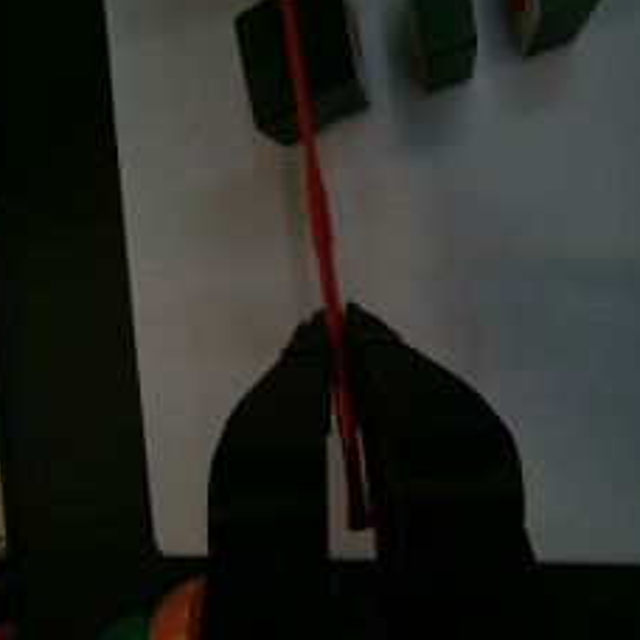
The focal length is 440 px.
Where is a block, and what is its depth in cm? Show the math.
Pixel: (444, 15)
Edges: (414, 9), (470, 2)
Span in pixels = √((470 − 414)² + (9 − 2)²) = 56 px
Real span ≈ 1.8 cm
Depth = focal length × real span ÷ span in pixels = 440 × 1.8 ÷ 56 = 14.1 cm
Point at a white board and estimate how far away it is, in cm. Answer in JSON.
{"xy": [517, 225], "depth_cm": 17.2}
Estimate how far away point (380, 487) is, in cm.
10.7
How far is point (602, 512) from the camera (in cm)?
16.8
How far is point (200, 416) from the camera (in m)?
0.211
